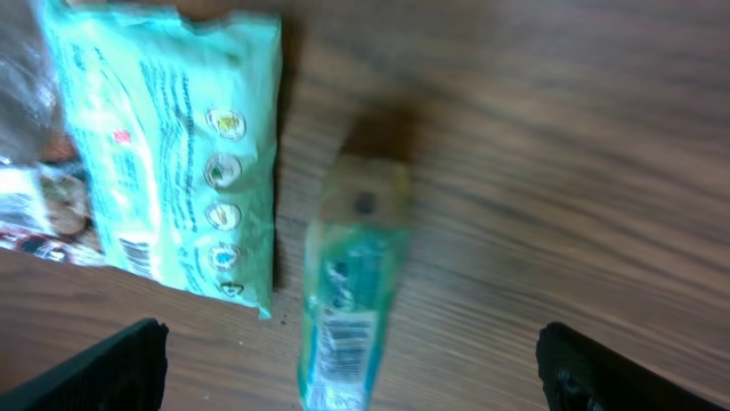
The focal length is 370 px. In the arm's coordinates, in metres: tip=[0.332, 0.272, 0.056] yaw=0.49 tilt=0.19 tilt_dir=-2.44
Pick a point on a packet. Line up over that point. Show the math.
Packet: pixel (168, 80)
Going straight down, the gripper lands at: (366, 315)
Error right in the image ≈ -0.065 m
Error up in the image ≈ 0.057 m
Image right, in the arm's axes = (cos(yaw), sin(yaw)) = (cos(0.49), sin(0.49)) = (0.882, 0.471)
Image up, in the arm's axes = (-sin(yaw), cos(yaw)) = (-0.471, 0.882)
Move = error right × image right + error up × image up = -0.065 × (0.882, 0.471) + 0.057 × (-0.471, 0.882) = (-0.084, 0.020) m
Goal = tip + move = (0.332, 0.272) + (-0.084, 0.020) = (0.248, 0.292) m
Length of the move = √((-0.084)² + 0.020²) = 0.086 m
Lined up already (within 0.02 m)? 0.086 ≥ 0.02, so no
